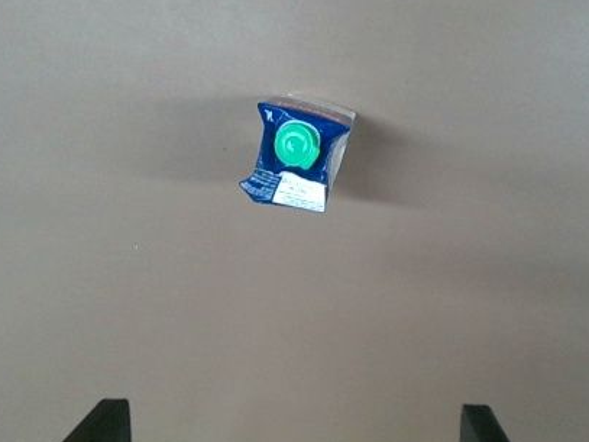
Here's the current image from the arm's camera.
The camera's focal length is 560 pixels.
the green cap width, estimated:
32 mm
